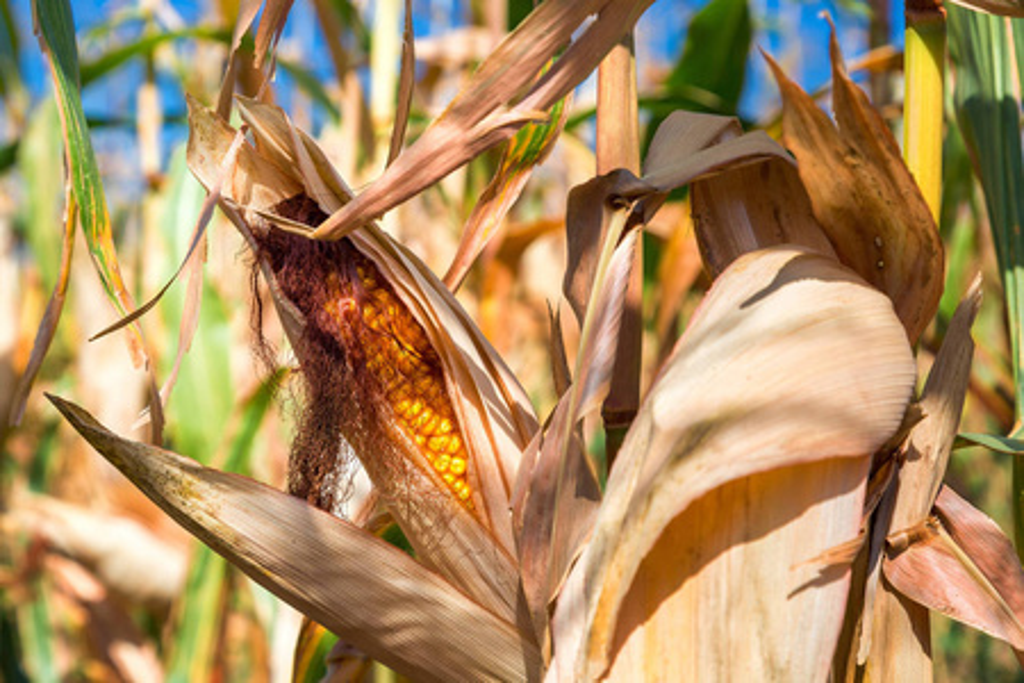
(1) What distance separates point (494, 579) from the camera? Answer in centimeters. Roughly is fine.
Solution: 66 centimeters.
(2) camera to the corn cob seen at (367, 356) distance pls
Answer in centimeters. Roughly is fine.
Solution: 67 centimeters.
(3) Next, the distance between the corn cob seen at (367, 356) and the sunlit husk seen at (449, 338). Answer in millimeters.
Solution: 38 millimeters.
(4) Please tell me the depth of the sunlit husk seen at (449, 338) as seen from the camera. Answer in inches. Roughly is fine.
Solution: 27 inches.
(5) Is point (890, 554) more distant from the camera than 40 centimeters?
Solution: Yes.
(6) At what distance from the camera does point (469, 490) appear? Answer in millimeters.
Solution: 678 millimeters.
